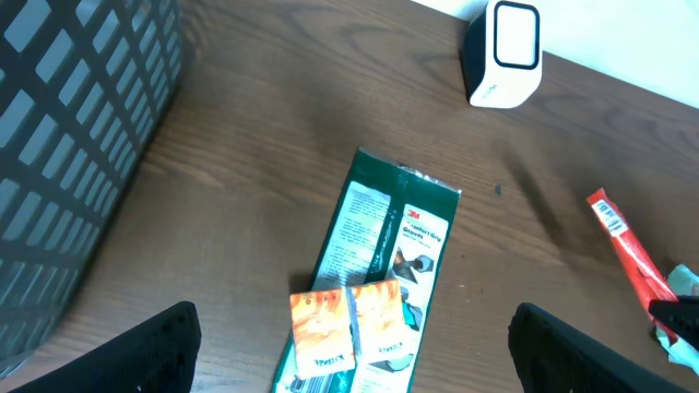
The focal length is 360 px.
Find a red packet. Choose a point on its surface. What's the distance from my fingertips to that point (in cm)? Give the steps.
Where the fingertips would meet: pixel (349, 323), depth ~ 9.5 cm
Red packet: pixel (651, 287), depth ~ 31.0 cm
Ahead = object depth - fingertip depth = 31.0 - 9.5 = 21.5 cm
Right of the fingertips ~ 26.5 cm
Down from the fingertips ~ 4.6 cm
Total distance = sqrt(ahead**2 + right**2 + down**2) = sqrt(21.5**2 + 26.5**2 + 4.6**2) = 34.4 cm
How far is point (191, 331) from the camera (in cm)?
9.2
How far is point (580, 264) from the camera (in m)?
0.477
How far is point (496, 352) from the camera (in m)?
0.411
